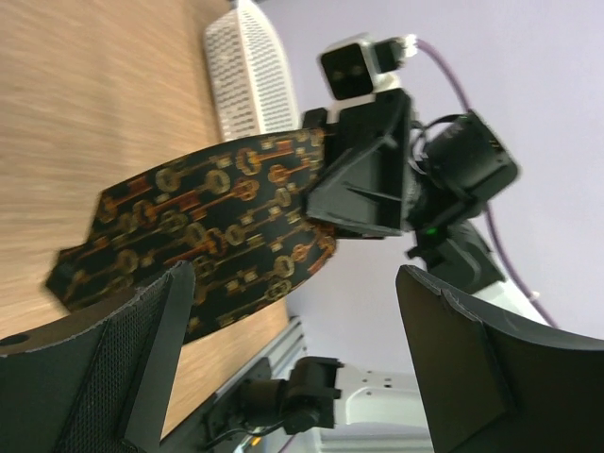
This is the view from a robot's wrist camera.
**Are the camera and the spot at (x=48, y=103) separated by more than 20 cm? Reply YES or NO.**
YES.

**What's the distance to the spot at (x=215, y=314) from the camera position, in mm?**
176 mm.

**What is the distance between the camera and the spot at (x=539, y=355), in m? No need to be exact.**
0.06 m.

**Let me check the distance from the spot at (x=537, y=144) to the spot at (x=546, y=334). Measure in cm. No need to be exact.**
75 cm.

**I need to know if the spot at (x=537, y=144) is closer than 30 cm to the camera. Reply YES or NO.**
NO.

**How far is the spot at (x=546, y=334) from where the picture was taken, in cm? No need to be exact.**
8 cm.

